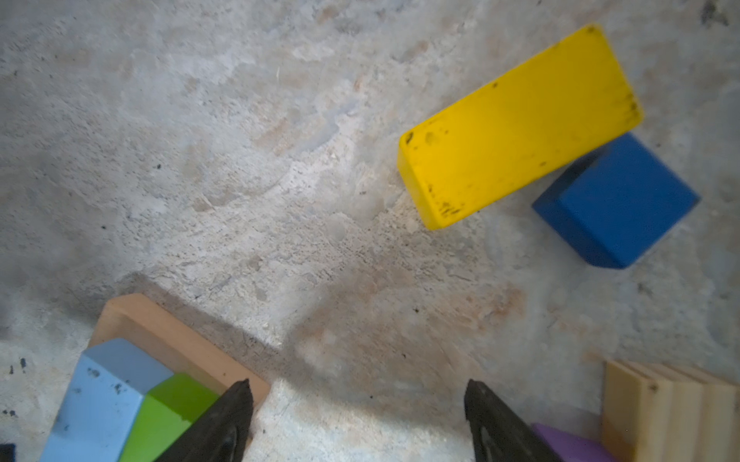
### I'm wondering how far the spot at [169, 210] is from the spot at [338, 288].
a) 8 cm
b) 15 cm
a

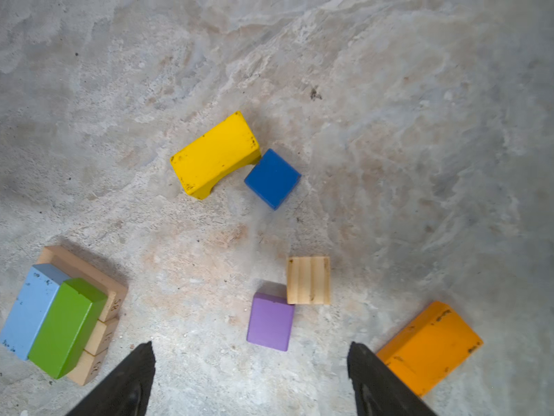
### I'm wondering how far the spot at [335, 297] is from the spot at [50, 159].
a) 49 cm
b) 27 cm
b

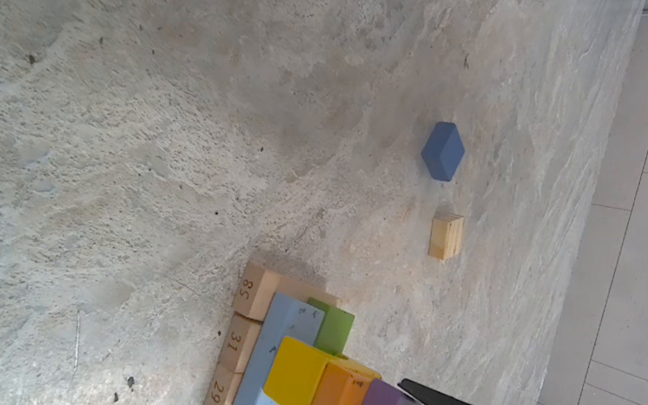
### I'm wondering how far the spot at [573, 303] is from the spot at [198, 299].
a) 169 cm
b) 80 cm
b

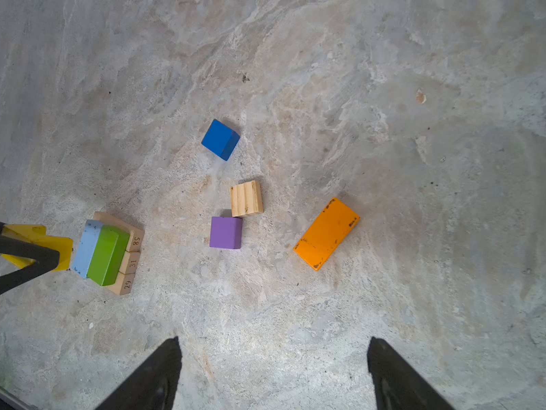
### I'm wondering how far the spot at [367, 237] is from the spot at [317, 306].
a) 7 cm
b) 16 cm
a

